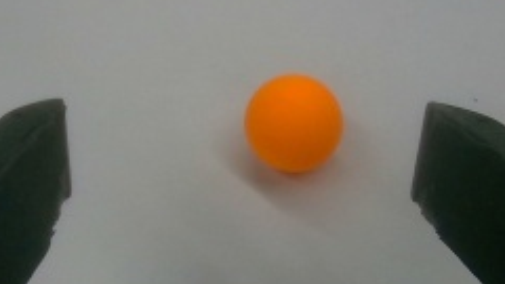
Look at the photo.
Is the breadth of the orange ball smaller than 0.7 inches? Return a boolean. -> False
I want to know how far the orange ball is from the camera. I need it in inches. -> 7.1 inches
